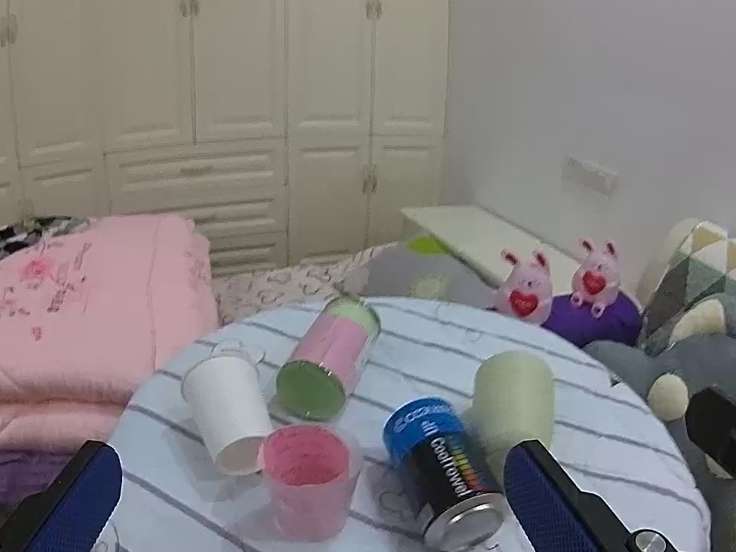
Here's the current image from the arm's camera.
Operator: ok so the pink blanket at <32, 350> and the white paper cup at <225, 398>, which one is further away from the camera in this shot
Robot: The pink blanket
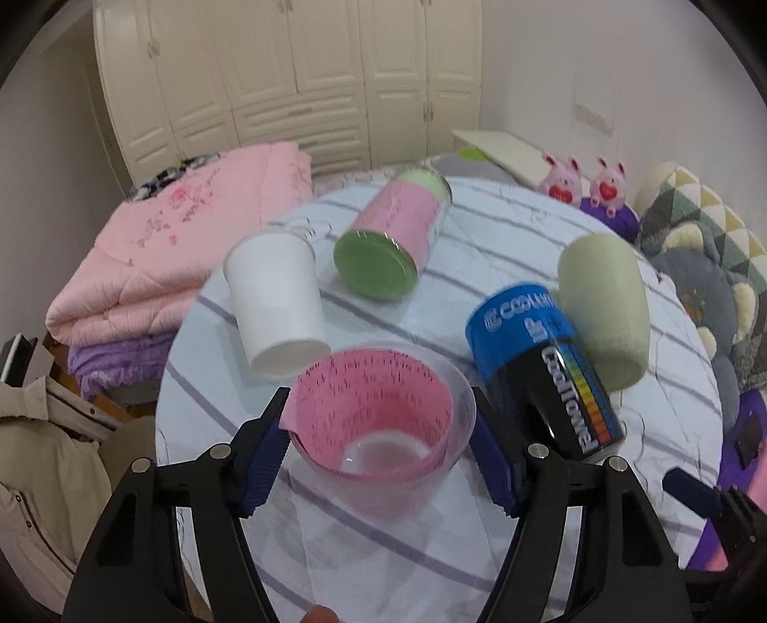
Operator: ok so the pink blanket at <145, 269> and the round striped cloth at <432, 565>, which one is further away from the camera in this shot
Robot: The pink blanket
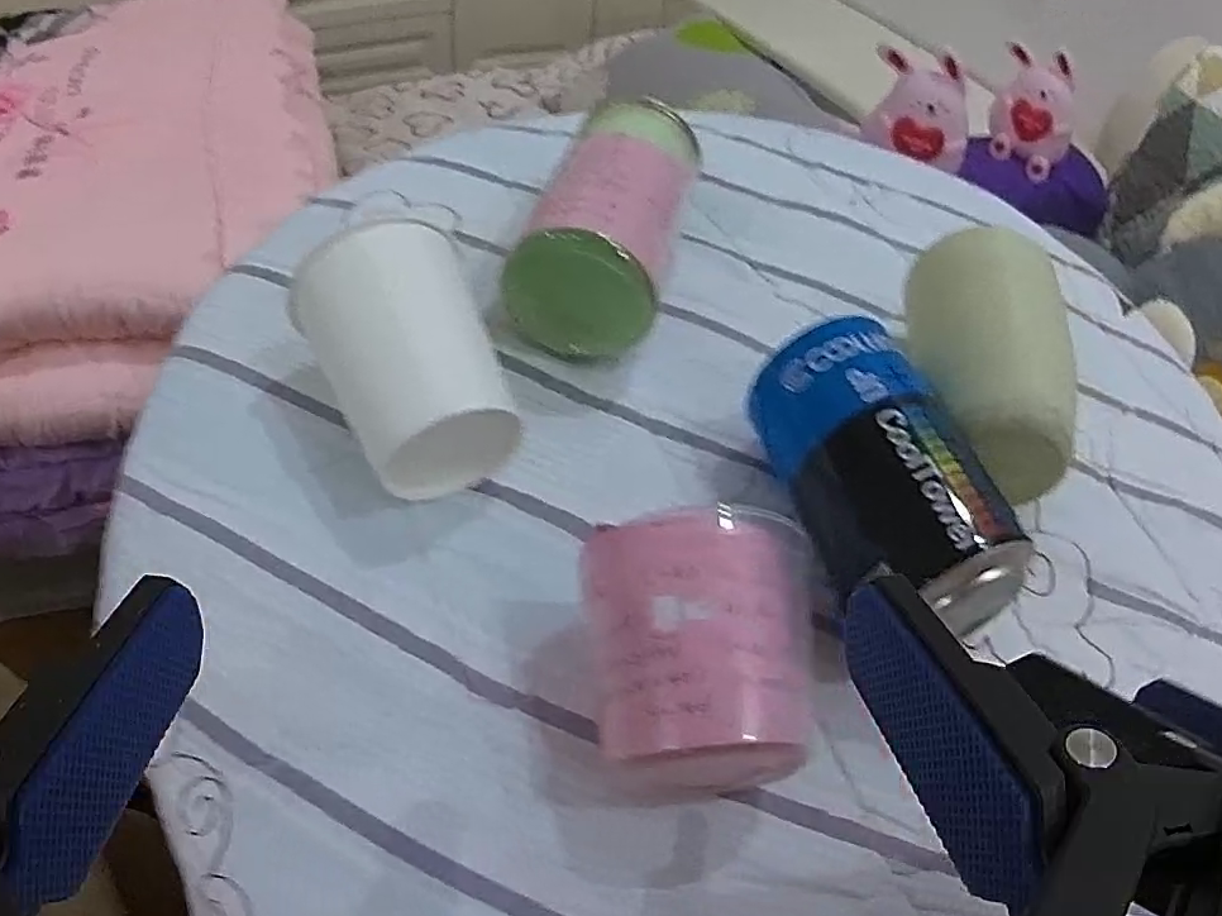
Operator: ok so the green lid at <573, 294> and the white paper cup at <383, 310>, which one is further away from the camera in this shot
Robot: The green lid
